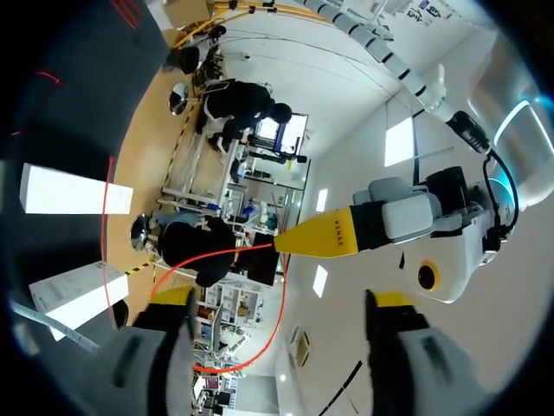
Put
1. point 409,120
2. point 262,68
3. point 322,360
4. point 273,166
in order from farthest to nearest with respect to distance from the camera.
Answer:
point 273,166 → point 322,360 → point 262,68 → point 409,120

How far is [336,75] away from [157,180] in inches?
105.39

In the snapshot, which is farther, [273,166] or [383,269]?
[273,166]

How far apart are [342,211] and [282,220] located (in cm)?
583.3

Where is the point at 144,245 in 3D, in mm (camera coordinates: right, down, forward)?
(-1394, 344, 1461)

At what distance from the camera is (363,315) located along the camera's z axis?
189.2cm

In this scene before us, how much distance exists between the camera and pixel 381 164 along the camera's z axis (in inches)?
90.45

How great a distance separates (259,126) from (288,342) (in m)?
5.111

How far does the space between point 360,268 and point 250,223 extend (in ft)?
6.548

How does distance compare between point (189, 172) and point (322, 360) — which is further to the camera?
point (322, 360)

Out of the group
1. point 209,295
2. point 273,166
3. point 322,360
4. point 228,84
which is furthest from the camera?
point 273,166

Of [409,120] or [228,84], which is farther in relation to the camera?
[409,120]

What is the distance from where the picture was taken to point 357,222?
9.5cm

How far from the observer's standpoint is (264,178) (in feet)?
17.565

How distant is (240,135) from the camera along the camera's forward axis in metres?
1.679

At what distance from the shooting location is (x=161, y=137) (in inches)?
55.86

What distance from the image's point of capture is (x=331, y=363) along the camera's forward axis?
2.063 m

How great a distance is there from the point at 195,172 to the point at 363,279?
9.544ft

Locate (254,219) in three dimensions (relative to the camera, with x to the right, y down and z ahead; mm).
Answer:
(-515, 149, 3526)

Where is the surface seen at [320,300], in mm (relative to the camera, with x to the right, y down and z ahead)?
(782, 1754, 3276)

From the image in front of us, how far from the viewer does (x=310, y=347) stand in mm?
2945

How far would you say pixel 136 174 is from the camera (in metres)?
1.198

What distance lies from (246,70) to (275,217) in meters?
4.423
